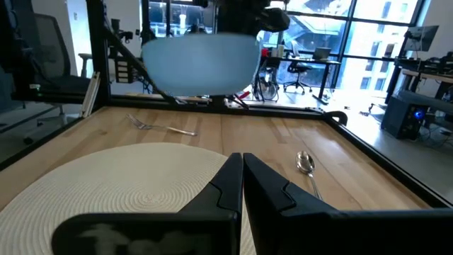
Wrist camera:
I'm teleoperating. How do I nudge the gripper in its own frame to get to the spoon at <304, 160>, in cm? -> 15.1 cm to the right, then 17.3 cm down, then 31.9 cm forward
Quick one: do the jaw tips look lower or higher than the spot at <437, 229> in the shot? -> higher
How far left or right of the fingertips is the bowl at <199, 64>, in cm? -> 4.1 cm to the left
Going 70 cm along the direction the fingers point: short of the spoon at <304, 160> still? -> nope
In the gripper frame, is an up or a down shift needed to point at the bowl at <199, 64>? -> up
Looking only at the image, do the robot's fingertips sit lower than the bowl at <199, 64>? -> yep
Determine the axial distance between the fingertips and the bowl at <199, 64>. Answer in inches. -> roughly 7.2 in
